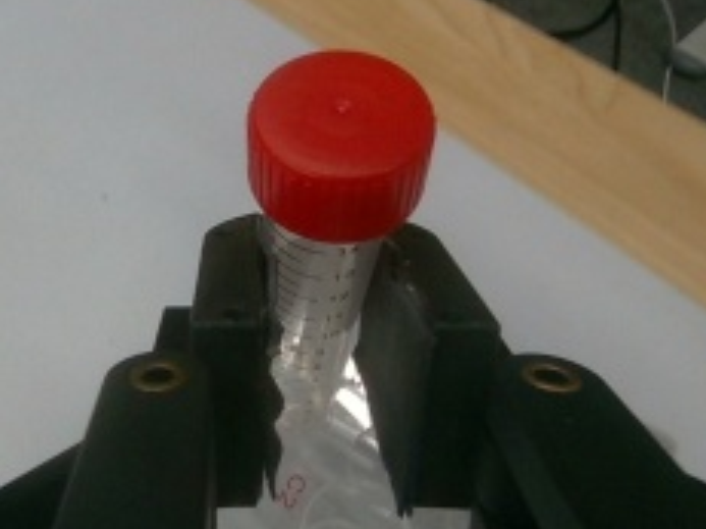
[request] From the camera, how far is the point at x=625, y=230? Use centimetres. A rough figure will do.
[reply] The camera is 26 cm from the point at x=625, y=230.
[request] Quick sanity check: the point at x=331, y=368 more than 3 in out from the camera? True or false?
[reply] true
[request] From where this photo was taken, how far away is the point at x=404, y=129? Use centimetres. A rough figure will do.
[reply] The depth is 7 cm.
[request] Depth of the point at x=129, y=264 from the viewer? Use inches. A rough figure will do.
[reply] It's about 8 in away.
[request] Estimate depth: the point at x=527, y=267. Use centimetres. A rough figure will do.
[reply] Approximately 23 cm.
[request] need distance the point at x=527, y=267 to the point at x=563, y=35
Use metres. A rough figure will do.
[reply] Roughly 1.17 m.
